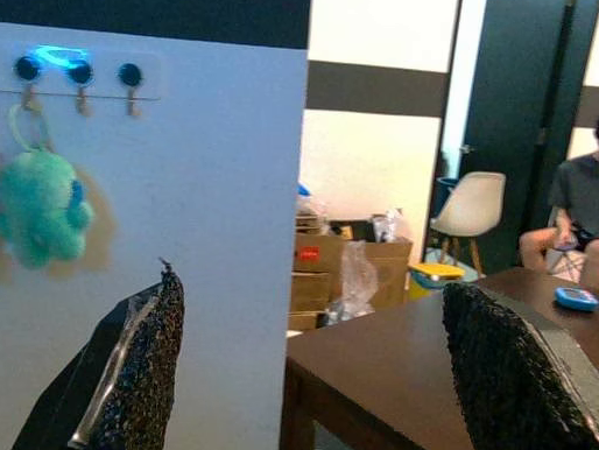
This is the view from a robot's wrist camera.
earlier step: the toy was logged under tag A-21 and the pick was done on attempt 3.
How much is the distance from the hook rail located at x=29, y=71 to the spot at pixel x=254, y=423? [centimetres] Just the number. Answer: 40.5
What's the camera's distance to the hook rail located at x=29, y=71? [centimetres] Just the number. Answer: 36.6
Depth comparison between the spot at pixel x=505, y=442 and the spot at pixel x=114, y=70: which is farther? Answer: spot at pixel x=114, y=70
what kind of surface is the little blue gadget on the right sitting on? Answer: a dark brown table
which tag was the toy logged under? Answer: the toy was logged under tag A-21.
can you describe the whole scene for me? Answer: a white panel with a row of hooks and a hanging plush toy fills the left side, with two dark gripper fingers in the foreground. to the right there's a dark brown table with a small blue object on it. behind that are stacked cardboard boxes, a white chair and a seated person at the right edge.
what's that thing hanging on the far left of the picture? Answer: it's a fluffy teal plush toy hanging by a loop.
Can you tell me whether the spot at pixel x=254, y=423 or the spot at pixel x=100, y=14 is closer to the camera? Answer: spot at pixel x=100, y=14
